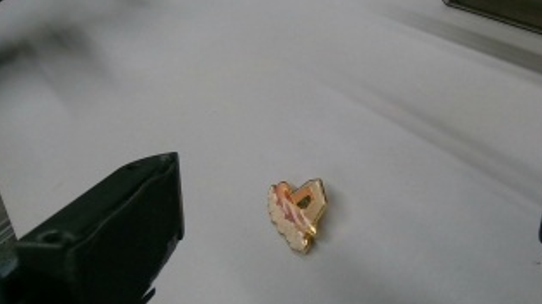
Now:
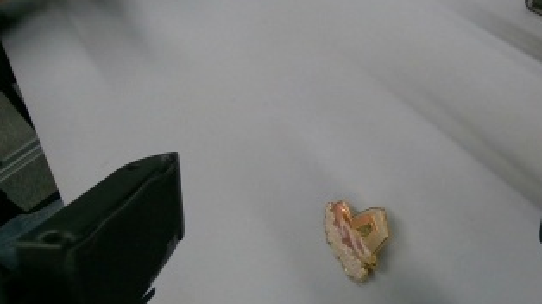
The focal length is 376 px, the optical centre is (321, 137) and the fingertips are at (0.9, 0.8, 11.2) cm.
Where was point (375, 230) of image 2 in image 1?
[313, 200]
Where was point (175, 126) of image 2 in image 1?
[130, 143]
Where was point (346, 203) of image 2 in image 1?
[287, 183]
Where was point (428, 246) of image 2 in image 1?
[369, 212]
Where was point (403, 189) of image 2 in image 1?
[342, 164]
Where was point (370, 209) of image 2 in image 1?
[308, 182]
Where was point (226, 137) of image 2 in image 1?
[178, 145]
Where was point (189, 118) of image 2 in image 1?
[143, 134]
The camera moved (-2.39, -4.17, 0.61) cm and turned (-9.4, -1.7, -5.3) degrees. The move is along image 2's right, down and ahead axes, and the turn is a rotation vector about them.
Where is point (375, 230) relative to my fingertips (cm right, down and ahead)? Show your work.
Same point in image 1: (313, 200)
Lens distortion: small
With the camera's turn undone = (313, 200) rotated by (9.4, 1.7, 5.3) degrees = (321, 137)
Shift in y = 137 - 230 = -93 px
Pixels from centre = 137 - 137 = 0 px
Depth = (focal length × move down - pixels from centre × move ahead) / shift = (376 × (-4.17) - 0 × 0.61) / (-93) = (-1567.92 - 0) / (-93) = -1567.92 / (-93) = 16.9 cm
Right of the camera = (x - centre x) × depth / focal length = (375 - 321) × 16.9 / 376 = 2.4 cm
Down from the camera = (y - centre y) × depth / focal length = (230 - 137) × 16.9 / 376 = 4.2 cm
Offset = (right, down, depth) - fingertips = (2.4, 4.2, 16.9) - (0.9, 0.8, 11.2) = (1.5, 3.4, 5.7) cm
Between the fingers? no
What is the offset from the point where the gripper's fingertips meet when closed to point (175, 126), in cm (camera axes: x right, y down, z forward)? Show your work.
Same point in image 1: (130, 143)
Lens distortion: small
With the camera's turn undone = (130, 143) rotated by (9.4, 1.7, 5.3) degrees = (144, 64)
Shift in y = 64 - 126 = -62 px
Pixels from centre = 64 - 137 = -73 px
Depth = (focal length × move down - pixels from centre × move ahead) / shift = (376 × (-4.17) - (-73) × 0.61) / (-62) = (-1567.92 - (-44.53)) / (-62) = -1523.39 / (-62) = 24.6 cm
Right of the camera = (x - centre x) × depth / focal length = (175 - 321) × 24.6 / 376 = -9.6 cm
Down from the camera = (y - centre y) × depth / focal length = (126 - 137) × 24.6 / 376 = -0.7 cm
Offset = (right, down, depth) - fingertips = (-9.6, -0.7, 24.6) - (0.9, 0.8, 11.2) = (-10.5, -1.5, 13.4) cm
Between the fingers? no
